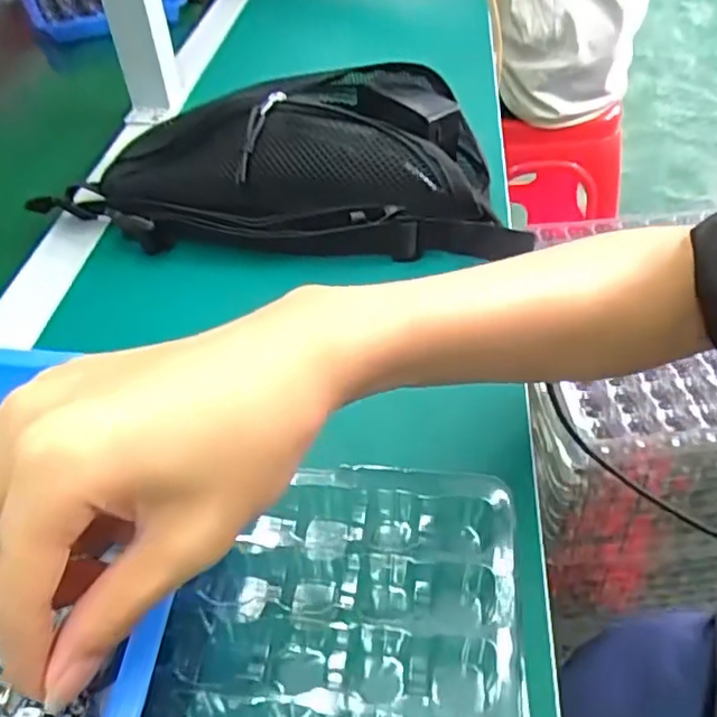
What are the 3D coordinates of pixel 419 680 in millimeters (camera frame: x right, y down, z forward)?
(24, 126, 254)

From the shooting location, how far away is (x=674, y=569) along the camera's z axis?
684 millimetres

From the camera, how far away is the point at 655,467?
0.55 meters

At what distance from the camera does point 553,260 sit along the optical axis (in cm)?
30.0

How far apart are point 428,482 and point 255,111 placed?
30.4cm

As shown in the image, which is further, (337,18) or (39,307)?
(337,18)

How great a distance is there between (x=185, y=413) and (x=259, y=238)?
286mm

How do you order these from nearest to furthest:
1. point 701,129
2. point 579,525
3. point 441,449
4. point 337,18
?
point 441,449
point 579,525
point 337,18
point 701,129

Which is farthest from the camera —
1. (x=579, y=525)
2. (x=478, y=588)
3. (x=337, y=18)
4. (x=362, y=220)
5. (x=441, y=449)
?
(x=337, y=18)

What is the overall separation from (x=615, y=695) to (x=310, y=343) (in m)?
0.25

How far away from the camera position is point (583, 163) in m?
1.11

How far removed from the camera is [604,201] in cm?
120.8

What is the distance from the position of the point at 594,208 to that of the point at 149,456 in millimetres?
1207

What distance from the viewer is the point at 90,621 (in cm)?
19.6

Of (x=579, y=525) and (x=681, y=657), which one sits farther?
(x=579, y=525)

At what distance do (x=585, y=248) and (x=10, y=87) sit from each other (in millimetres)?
745

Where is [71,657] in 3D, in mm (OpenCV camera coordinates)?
(-85, 89, 196)

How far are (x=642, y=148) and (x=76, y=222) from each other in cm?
163.8

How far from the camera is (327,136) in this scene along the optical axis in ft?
1.51

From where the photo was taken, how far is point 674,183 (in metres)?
1.71

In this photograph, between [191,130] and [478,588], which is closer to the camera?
[478,588]

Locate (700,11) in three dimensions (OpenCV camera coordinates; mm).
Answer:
(1188, -1203, 2244)

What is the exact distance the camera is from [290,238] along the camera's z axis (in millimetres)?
449
